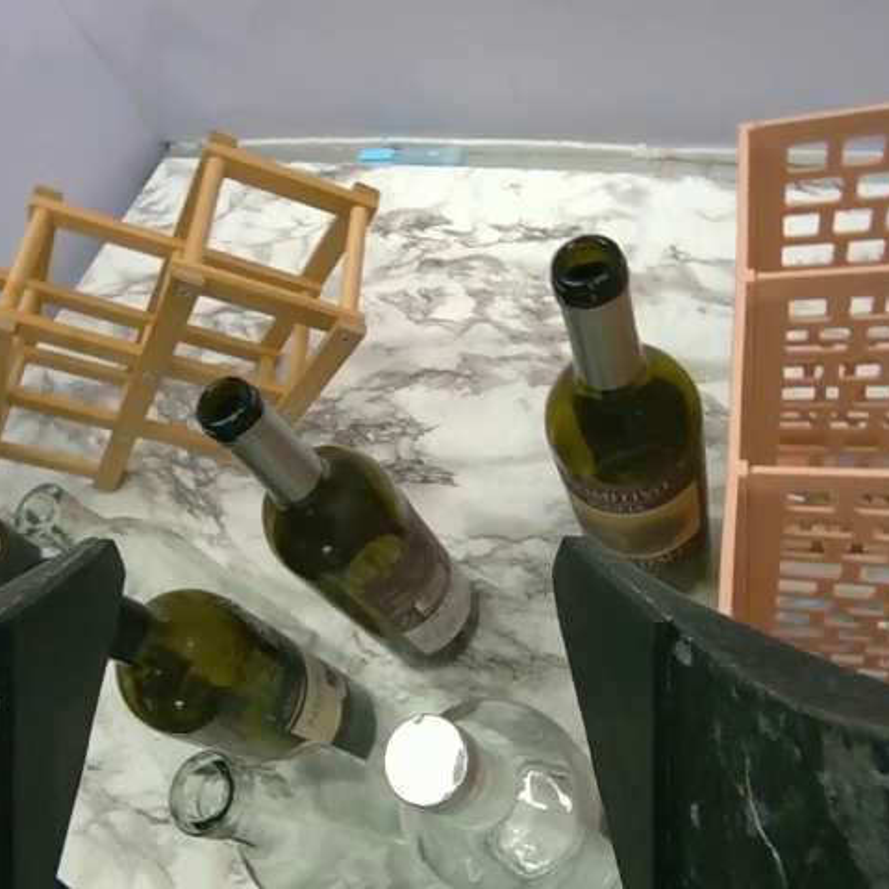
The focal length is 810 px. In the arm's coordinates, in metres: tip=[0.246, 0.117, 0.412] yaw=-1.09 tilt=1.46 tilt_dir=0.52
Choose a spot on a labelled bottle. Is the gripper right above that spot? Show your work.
Labelled bottle: at (350, 538)
Where the gripper would land: (614, 835)
Offset right in the picture ≈ -0.084 m
Offset up in the picture ≈ 0.117 m
Picture right, in the arm's axes = (cos(yaw), sin(yaw)) = (cos(-1.09), sin(-1.09)) = (0.462, -0.887)
Picture up, in the arm's axes = (-sin(yaw), cos(yaw)) = (0.887, 0.462)
Move = offset right × picture right + offset up × picture up = -0.084 × (0.462, -0.887) + 0.117 × (0.887, 0.462) = (0.065, 0.129) m
Target = tip + move = (0.246, 0.117) + (0.065, 0.129) = (0.311, 0.246) m
Length of the move = √(0.065² + 0.129²) = 0.144 m
Lined up (within 0.02 m)? 0.144 ≥ 0.02, so no
